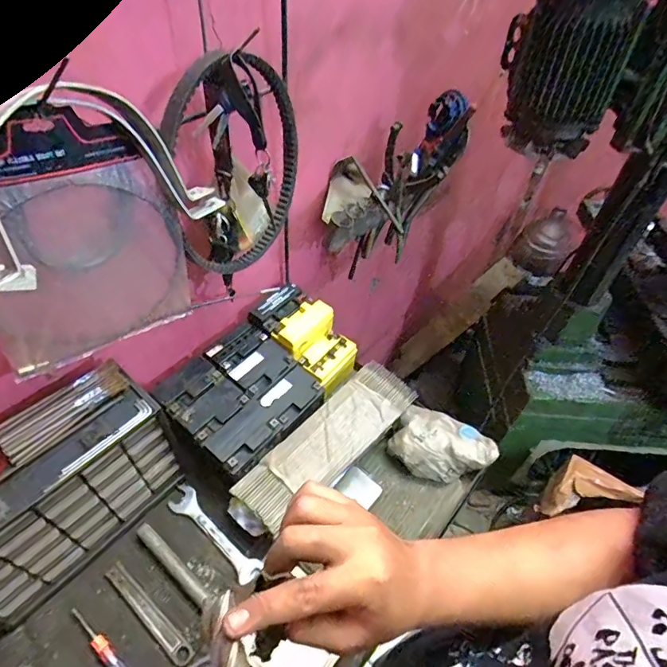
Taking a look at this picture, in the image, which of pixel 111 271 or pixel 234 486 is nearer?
pixel 111 271

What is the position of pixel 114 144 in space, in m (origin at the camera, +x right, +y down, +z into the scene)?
(-0.218, -0.188, 0.447)

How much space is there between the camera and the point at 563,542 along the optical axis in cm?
37.9

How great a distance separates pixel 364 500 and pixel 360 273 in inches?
35.38

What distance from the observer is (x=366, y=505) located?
73.7 cm

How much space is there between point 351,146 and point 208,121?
0.437 metres

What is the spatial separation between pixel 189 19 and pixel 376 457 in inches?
26.76

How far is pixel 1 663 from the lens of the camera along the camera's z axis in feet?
1.863

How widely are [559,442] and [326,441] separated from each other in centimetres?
84.8

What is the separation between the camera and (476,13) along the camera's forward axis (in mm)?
943

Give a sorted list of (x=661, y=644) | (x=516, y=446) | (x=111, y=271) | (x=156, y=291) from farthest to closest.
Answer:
(x=516, y=446)
(x=156, y=291)
(x=111, y=271)
(x=661, y=644)

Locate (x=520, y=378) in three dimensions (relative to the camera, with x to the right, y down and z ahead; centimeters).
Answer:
(49.4, 11.8, 118.2)

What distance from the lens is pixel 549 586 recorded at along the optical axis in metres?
0.344

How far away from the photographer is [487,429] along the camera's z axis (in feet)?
4.412

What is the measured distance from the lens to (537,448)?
4.303 feet

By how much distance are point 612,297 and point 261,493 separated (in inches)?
37.82

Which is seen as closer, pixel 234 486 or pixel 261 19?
pixel 261 19

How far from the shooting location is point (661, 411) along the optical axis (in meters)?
1.096

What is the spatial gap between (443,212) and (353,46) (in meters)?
0.878

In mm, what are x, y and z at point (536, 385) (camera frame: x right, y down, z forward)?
(531, 137, 1176)

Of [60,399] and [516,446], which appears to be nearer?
[60,399]

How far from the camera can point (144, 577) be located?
64.8cm

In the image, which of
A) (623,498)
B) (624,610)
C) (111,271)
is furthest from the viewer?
(623,498)
